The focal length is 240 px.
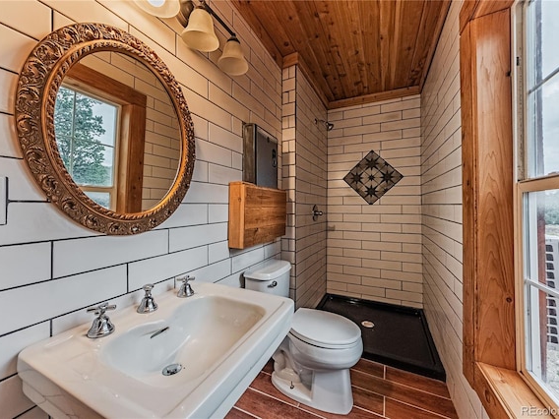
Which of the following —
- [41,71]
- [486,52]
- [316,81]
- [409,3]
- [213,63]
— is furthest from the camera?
[316,81]

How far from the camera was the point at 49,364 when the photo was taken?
20.5 inches

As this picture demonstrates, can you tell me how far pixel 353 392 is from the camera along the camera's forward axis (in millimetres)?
1498

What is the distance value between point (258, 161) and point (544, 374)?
5.20 feet

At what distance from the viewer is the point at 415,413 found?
1371mm

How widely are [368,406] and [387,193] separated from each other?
1.96 meters

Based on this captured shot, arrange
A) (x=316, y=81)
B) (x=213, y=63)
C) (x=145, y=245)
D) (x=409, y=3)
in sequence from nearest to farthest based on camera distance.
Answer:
(x=145, y=245)
(x=213, y=63)
(x=409, y=3)
(x=316, y=81)

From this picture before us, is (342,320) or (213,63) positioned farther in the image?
(342,320)

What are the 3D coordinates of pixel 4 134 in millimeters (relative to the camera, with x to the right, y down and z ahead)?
(-676, -185, 548)

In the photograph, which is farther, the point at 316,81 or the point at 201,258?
the point at 316,81

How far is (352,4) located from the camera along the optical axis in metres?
1.49

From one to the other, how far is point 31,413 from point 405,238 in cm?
283

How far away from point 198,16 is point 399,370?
2.43 m

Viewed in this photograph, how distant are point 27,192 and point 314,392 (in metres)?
1.63

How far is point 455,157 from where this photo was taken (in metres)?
1.35

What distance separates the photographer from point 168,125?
39.0 inches

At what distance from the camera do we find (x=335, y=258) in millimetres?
2861

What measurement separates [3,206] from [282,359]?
164cm

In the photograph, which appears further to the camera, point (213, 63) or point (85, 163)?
point (213, 63)

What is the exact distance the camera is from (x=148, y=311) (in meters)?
0.81

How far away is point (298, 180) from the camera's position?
2.09 meters

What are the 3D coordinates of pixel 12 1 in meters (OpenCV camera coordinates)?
(-0.68, -0.53, 0.57)

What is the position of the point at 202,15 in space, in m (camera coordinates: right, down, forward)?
(-0.34, -0.85, 1.02)
